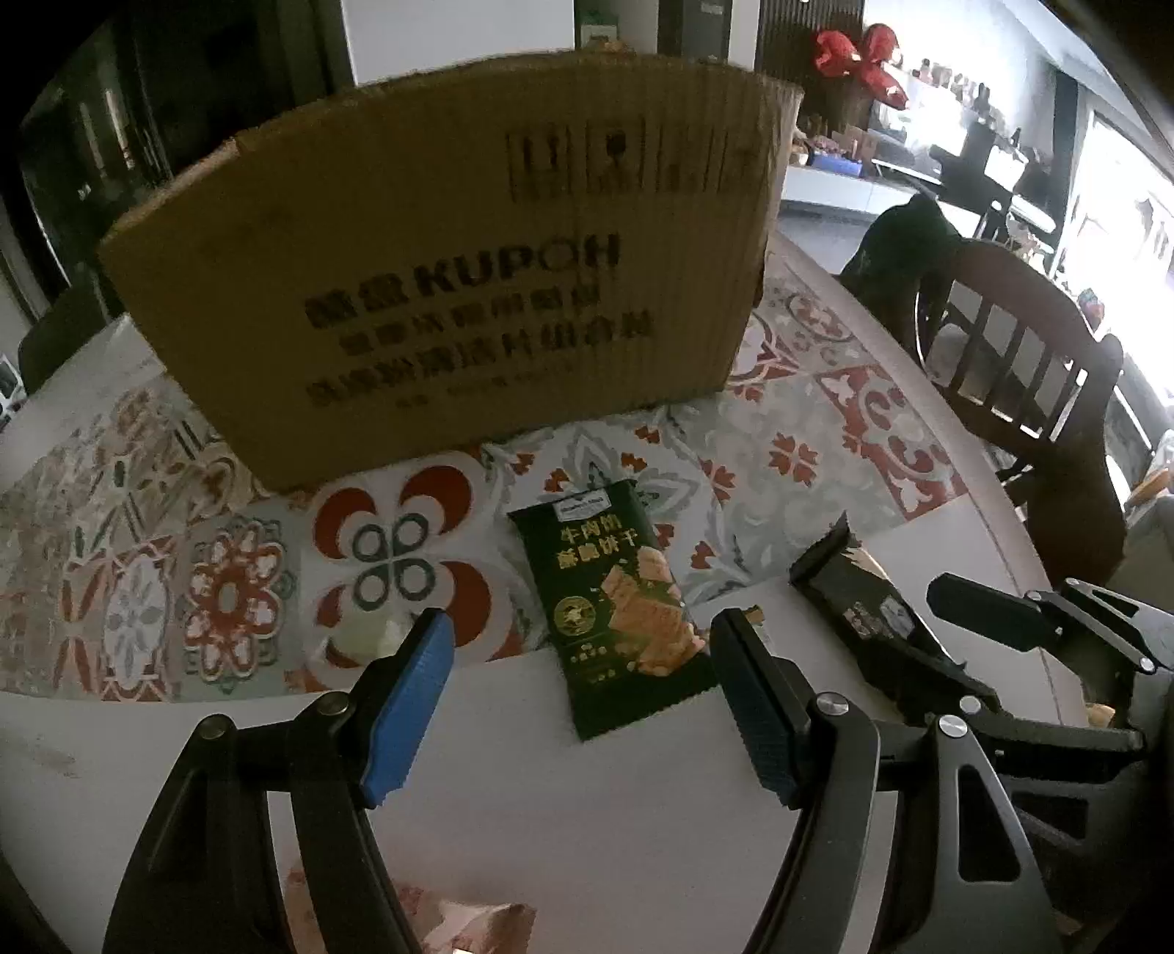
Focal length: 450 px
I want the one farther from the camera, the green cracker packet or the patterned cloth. the patterned cloth
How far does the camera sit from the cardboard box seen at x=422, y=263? 11.5 cm
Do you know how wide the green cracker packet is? 4.6 cm
